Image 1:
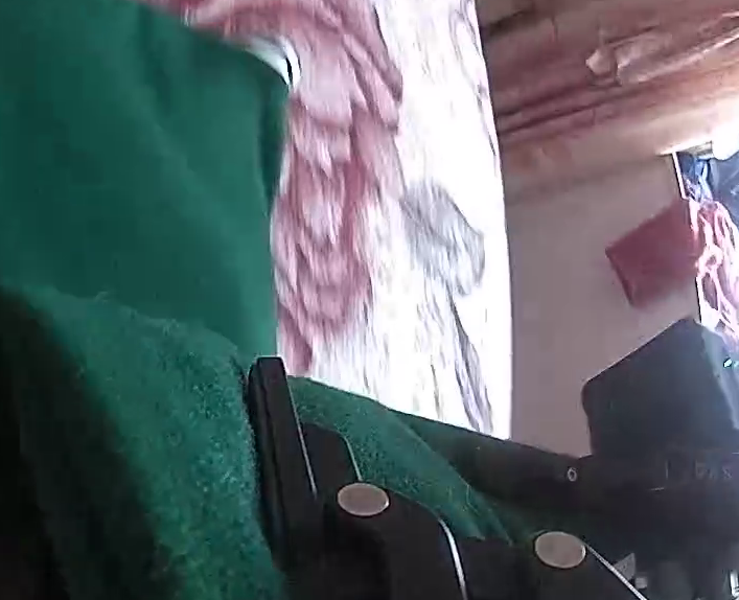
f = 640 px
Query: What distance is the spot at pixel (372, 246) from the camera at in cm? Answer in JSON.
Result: {"value_cm": 63}
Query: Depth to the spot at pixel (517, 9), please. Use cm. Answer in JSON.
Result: {"value_cm": 166}
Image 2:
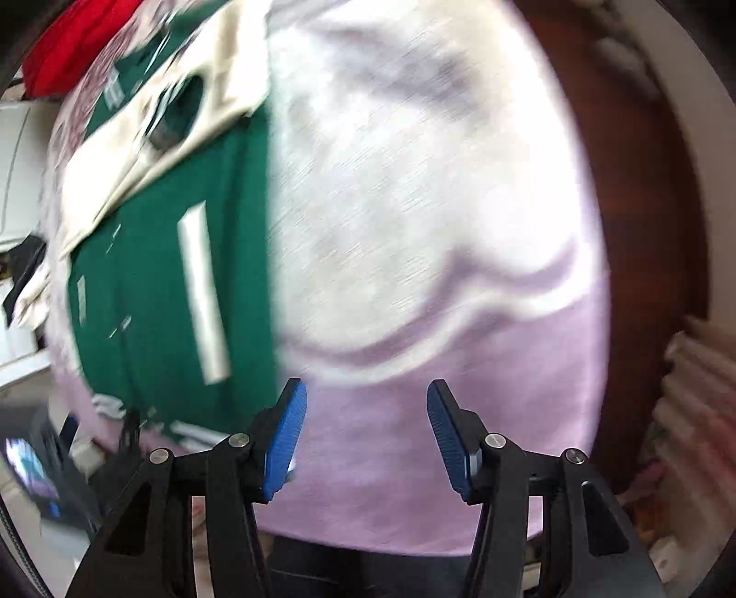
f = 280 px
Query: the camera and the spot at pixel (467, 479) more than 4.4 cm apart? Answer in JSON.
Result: {"value": true}
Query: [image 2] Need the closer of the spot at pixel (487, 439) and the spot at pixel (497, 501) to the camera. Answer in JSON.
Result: {"value": "spot at pixel (497, 501)"}
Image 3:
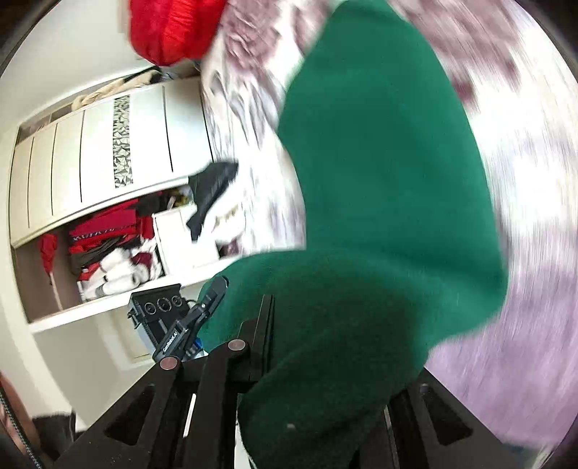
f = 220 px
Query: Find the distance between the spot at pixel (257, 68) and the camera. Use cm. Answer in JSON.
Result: {"value_cm": 25}
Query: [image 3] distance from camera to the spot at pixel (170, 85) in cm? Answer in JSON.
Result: {"value_cm": 102}
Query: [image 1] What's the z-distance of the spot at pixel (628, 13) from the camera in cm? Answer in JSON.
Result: {"value_cm": 147}
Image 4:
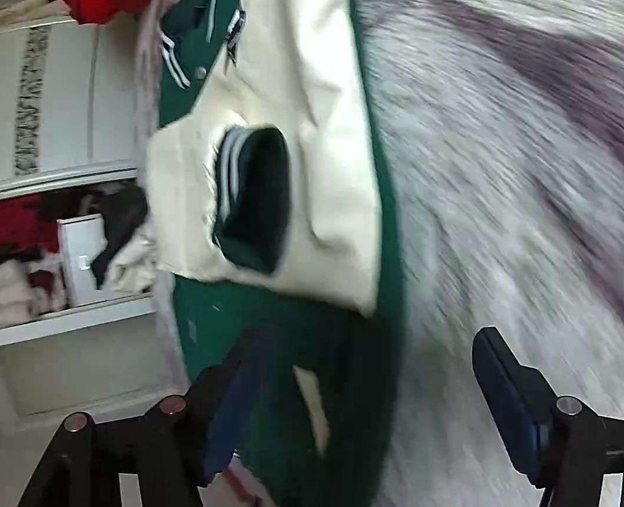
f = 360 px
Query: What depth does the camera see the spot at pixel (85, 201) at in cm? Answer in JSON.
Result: {"value_cm": 152}
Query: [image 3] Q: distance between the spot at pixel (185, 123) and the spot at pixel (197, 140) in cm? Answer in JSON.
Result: {"value_cm": 14}
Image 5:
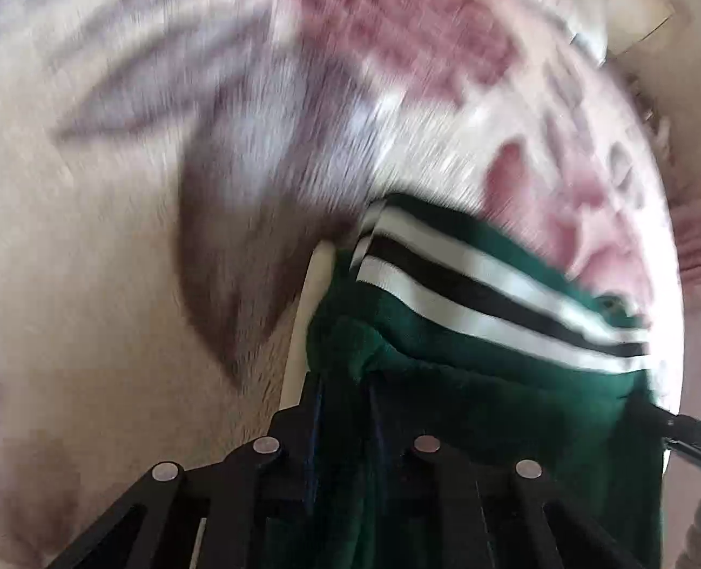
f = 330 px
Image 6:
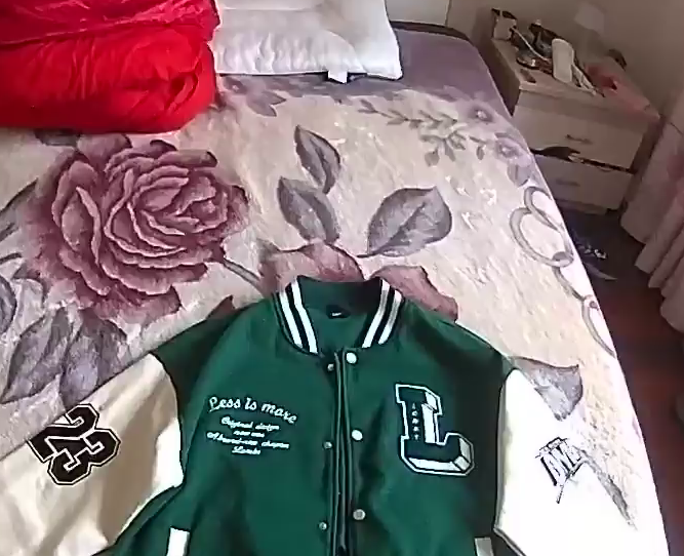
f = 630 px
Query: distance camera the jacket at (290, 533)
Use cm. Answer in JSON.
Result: {"value_cm": 72}
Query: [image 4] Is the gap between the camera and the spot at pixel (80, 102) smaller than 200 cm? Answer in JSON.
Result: {"value": true}
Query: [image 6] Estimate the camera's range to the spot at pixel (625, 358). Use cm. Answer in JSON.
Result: {"value_cm": 162}
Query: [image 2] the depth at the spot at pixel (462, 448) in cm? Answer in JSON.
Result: {"value_cm": 7}
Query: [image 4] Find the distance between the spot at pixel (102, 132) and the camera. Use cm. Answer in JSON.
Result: {"value_cm": 140}
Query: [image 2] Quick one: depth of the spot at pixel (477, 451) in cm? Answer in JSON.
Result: {"value_cm": 7}
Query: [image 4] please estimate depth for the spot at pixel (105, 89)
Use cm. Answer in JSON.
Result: {"value_cm": 139}
